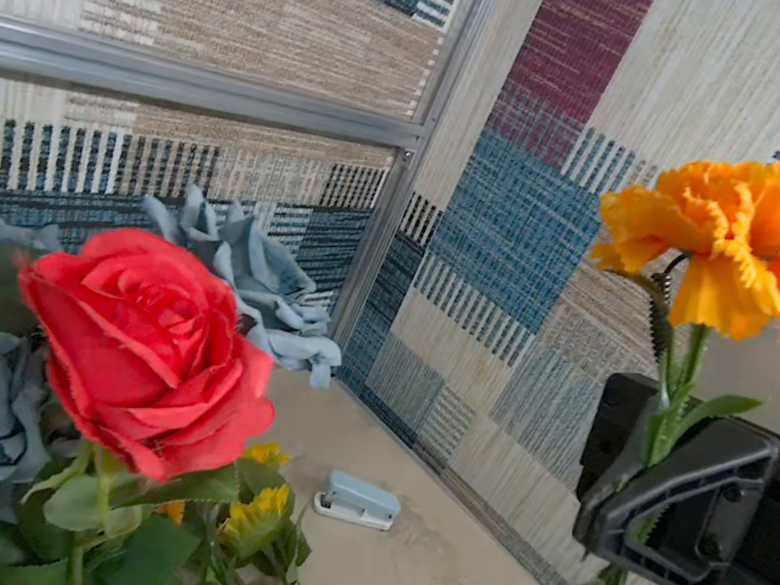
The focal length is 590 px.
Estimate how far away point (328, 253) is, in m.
0.915
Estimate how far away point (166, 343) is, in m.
0.175
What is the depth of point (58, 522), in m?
0.212
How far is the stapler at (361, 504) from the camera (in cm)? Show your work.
Real size ~ 9.6 cm
Edges: (325, 490), (394, 517)
Size in the image = sqrt((394 - 325)**2 + (517 - 490)**2) = 74 px
Depth = focal length * real size / size in the image = 590 * 9.6 / 74 = 76.5 cm
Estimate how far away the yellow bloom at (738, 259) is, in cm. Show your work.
Real size ~ 4.9 cm
Edges: (738, 339), (740, 164)
Size in the image = sqrt((740 - 738)**2 + (339 - 164)**2) = 175 px
Depth = focal length * real size / size in the image = 590 * 4.9 / 175 = 16.5 cm
